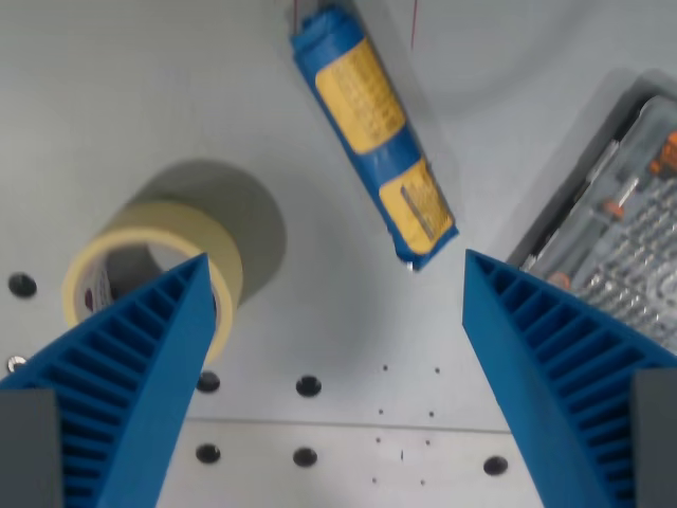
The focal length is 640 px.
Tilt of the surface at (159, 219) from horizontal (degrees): 89 degrees
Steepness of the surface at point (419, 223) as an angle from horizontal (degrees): 6 degrees
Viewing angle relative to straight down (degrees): 23 degrees
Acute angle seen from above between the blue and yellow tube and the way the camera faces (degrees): 27 degrees
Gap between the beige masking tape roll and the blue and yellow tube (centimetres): 8.7 centimetres
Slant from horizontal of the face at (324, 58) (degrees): 17 degrees
